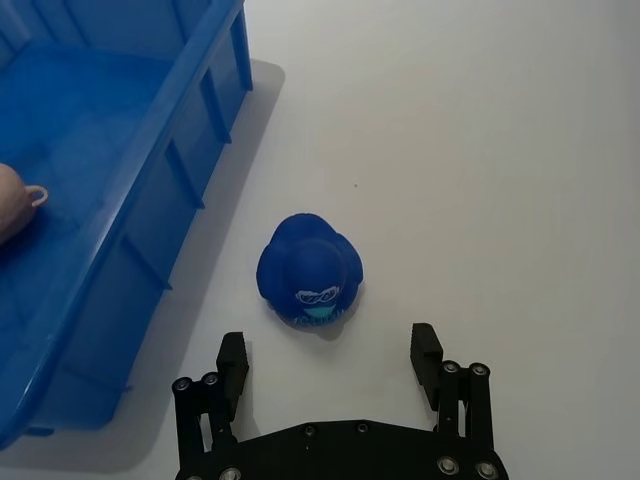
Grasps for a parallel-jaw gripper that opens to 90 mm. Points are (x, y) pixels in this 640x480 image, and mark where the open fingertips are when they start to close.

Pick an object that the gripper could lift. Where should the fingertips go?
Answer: [[234, 273], [384, 275]]

